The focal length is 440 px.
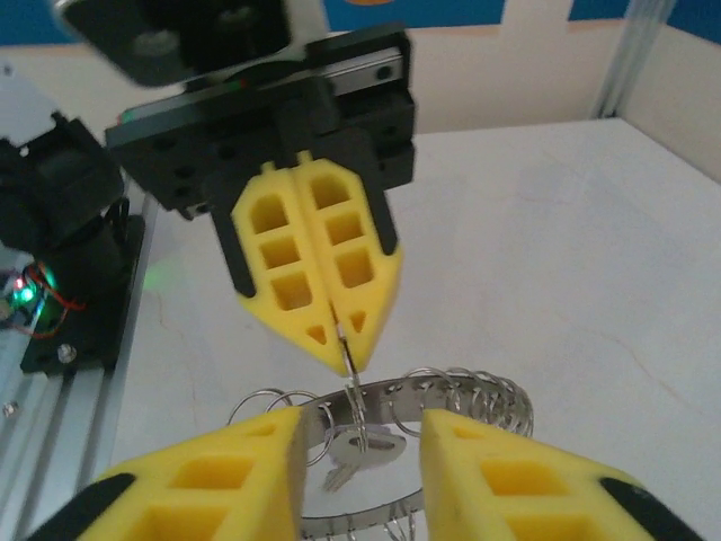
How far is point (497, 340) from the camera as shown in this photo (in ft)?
1.239

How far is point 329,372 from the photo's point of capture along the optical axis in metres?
0.353

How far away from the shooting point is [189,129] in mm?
134

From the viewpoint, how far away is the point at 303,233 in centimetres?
13.0

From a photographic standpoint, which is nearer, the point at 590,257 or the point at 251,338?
the point at 251,338

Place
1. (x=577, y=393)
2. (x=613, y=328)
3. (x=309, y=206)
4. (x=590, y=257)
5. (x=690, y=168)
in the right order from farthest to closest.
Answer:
(x=690, y=168) > (x=590, y=257) > (x=613, y=328) > (x=577, y=393) > (x=309, y=206)

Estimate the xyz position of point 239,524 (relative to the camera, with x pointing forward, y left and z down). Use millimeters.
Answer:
(54, 15, 31)

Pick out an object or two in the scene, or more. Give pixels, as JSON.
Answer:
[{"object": "silvery key", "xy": [356, 451]}, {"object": "keyring", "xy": [462, 393]}]

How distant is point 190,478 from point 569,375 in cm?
34.7

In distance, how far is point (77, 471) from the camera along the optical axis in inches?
11.63

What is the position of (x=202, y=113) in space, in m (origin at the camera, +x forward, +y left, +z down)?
(0.133, 0.047, -0.047)

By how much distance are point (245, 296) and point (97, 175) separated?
280 mm

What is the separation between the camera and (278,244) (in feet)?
0.430

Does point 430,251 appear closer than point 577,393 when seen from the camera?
No

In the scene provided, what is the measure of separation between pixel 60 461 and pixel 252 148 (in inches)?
11.47

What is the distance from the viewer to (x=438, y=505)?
0.257ft

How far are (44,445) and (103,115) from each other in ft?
1.546

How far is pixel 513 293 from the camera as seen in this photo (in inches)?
16.47
